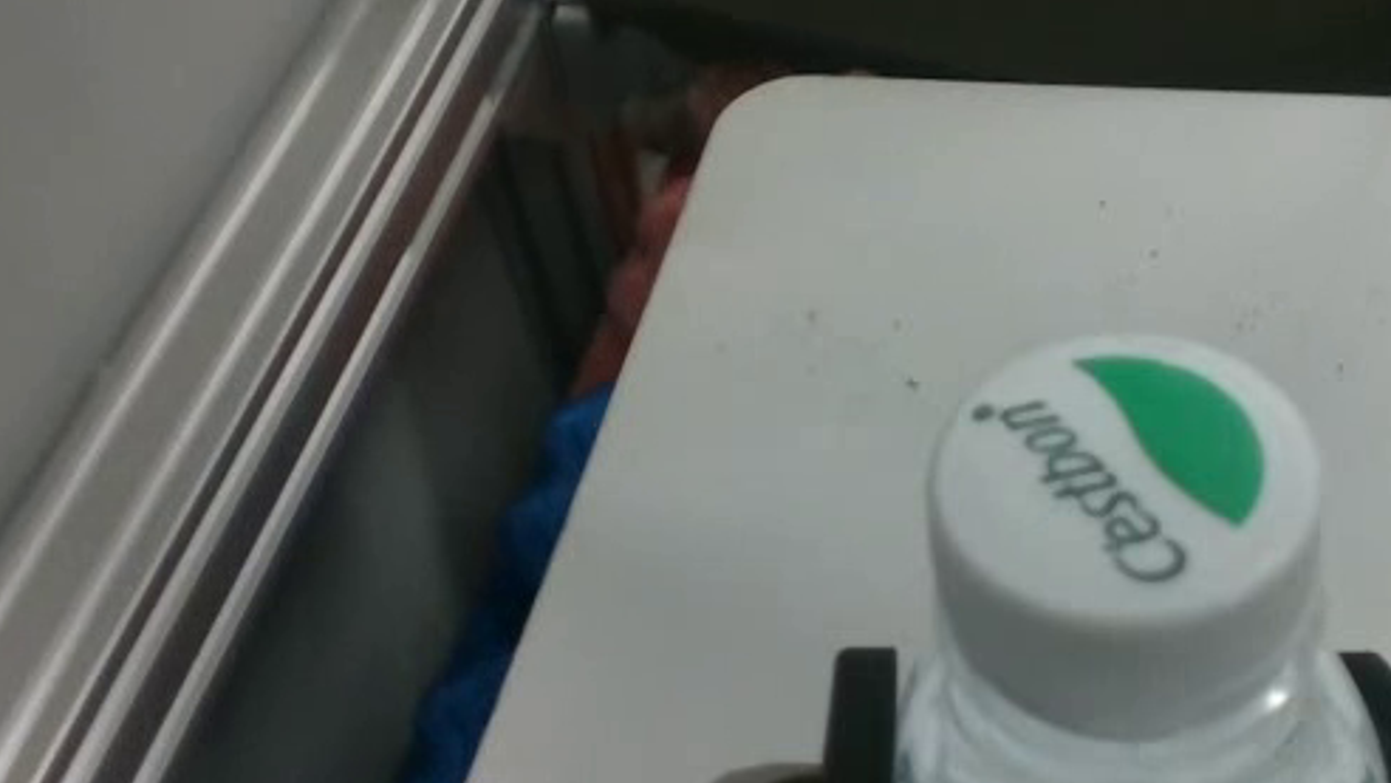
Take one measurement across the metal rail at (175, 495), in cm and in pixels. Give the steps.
Actual span ≈ 7.9 cm
Edge pixels: (64, 440), (279, 547)
Span in pixels = √((279 − 64)² + (547 − 440)²) = 240 px
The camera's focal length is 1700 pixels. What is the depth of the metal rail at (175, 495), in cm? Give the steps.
Depth = focal length × actual span ÷ span in pixels = 1700 × 7.9 ÷ 240 = 56.0 cm
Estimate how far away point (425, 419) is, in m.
0.854
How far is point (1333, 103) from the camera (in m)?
0.555
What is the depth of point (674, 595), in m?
0.463
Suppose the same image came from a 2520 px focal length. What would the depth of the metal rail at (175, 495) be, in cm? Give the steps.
Depth = focal length × actual span ÷ span in pixels = 2520 × 7.9 ÷ 240 = 83.0 cm
